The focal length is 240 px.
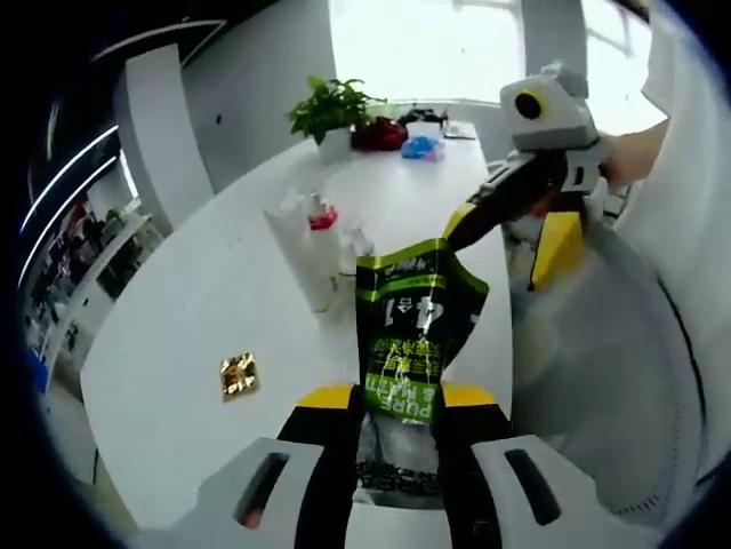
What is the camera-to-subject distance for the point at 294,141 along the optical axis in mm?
2145

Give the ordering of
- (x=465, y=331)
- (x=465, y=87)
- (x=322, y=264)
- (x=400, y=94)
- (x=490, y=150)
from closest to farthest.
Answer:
(x=465, y=331)
(x=322, y=264)
(x=465, y=87)
(x=400, y=94)
(x=490, y=150)

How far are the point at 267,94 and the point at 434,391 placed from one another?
2.892m

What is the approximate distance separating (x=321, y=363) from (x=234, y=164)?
10.440 feet

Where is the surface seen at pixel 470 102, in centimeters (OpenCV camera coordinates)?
(71.6, -158.5, 161.5)

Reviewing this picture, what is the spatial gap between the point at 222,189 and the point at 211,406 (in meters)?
3.454

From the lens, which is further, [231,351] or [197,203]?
[197,203]

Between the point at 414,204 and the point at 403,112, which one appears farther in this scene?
the point at 403,112

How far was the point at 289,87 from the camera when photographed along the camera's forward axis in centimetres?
168.6

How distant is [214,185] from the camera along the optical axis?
2521 millimetres

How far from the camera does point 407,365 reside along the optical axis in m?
0.105

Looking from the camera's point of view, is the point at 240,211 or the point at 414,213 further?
the point at 240,211

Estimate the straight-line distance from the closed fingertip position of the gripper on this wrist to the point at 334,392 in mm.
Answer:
35

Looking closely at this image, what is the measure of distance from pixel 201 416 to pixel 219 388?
2.21 inches

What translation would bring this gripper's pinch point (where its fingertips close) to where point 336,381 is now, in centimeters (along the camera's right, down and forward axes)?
(-5.9, 6.5, 13.7)

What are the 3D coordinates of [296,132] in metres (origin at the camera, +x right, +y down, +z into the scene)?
(-0.383, -0.620, 0.808)

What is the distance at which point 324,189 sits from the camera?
660 millimetres

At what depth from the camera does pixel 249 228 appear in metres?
0.557

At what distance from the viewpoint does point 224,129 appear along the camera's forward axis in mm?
1972

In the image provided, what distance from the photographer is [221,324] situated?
1.098 feet

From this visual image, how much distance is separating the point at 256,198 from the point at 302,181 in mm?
174

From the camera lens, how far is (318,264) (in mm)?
268

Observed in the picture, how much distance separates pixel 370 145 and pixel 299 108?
35.1 cm

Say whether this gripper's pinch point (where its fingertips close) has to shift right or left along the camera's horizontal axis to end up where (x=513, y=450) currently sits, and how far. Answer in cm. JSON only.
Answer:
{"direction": "right", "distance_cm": 4.0}

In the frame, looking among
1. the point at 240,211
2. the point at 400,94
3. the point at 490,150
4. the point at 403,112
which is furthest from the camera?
the point at 490,150

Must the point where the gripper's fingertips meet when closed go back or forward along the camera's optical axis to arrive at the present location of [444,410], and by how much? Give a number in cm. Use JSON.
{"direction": "back", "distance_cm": 4.2}

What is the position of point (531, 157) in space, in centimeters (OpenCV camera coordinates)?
(12.3, -10.7, 16.1)
